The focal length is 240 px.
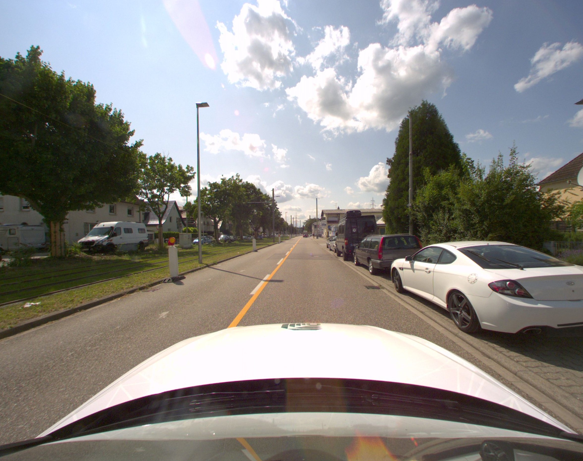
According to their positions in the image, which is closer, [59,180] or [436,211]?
[59,180]

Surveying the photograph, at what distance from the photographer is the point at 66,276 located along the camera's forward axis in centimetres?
958

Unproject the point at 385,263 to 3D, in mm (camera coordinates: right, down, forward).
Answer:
(3127, 1069, 7870)

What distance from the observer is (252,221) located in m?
75.7

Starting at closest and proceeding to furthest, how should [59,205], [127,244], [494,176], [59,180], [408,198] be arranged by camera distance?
[494,176] < [59,180] < [59,205] < [127,244] < [408,198]

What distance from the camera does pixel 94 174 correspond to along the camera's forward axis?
582 inches

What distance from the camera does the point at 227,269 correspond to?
10462 mm

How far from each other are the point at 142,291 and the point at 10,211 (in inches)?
1362

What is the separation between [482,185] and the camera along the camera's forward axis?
38.2ft

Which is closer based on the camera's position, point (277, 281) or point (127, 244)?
point (277, 281)

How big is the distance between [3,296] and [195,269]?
17.7ft

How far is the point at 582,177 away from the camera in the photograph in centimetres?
900

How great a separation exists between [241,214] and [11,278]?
4395 cm

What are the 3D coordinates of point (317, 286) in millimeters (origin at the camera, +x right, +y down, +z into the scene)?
(753, 1572, 6845)

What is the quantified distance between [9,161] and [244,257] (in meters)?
12.7

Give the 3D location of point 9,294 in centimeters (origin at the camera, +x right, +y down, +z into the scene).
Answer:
(-755, 171, 664)

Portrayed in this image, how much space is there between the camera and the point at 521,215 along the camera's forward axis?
11267 millimetres

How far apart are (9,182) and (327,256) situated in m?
17.6

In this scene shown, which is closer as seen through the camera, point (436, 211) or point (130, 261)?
point (130, 261)

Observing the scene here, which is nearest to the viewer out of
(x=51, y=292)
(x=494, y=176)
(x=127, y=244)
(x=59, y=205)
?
(x=51, y=292)

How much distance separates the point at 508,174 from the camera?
38.4 ft

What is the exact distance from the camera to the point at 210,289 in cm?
655

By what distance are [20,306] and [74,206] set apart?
43.6ft
